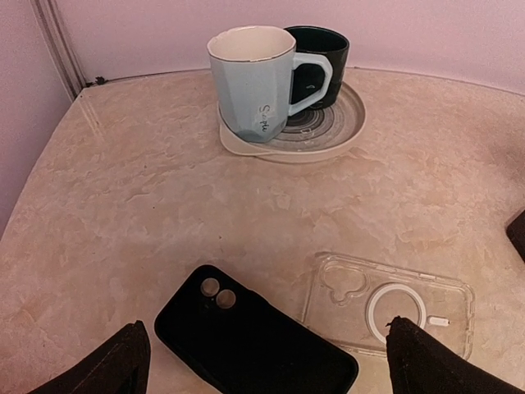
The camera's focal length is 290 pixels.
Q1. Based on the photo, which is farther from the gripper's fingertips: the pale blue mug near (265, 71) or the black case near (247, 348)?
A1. the pale blue mug

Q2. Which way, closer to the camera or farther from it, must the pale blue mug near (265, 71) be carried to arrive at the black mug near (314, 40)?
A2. farther

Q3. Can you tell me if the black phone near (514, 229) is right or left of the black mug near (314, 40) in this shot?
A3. right

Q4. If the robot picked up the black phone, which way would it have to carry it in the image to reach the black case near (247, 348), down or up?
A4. down

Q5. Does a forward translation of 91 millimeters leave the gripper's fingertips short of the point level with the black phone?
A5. yep

